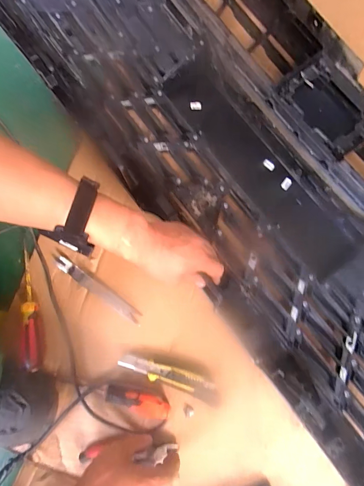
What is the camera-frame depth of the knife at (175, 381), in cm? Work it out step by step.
Edge pixels: (122, 356), (218, 395)
Real size across the line of sight ≈ 17.0 cm
Apparent size = √((218 − 122)² + (395 − 356)²) = 104 px
Focal length ≈ 290 px
Depth = focal length × real size / apparent size = 290 × 17.0 / 104 = 47.4 cm
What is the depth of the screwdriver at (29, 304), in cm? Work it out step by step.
Edge pixels: (24, 245), (32, 371)
Real size across the line of sight ≈ 21.1 cm
Apparent size = √((32 − 24)² + (371 − 245)²) = 126 px
Depth = focal length × real size / apparent size = 290 × 21.1 / 126 = 48.6 cm
